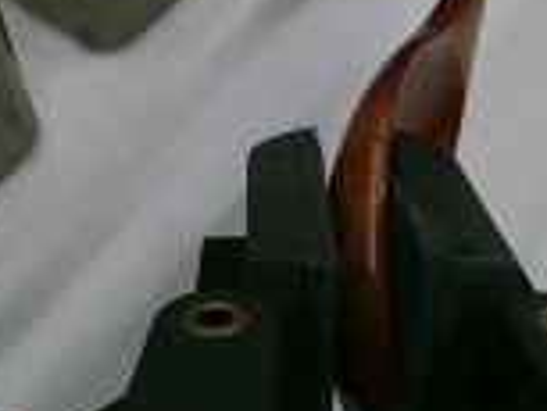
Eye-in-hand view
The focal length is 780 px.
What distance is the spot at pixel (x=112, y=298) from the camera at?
~17.5 cm
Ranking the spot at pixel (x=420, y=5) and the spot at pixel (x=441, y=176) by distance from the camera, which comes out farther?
the spot at pixel (x=420, y=5)
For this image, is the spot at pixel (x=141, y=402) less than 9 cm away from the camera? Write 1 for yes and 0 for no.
1
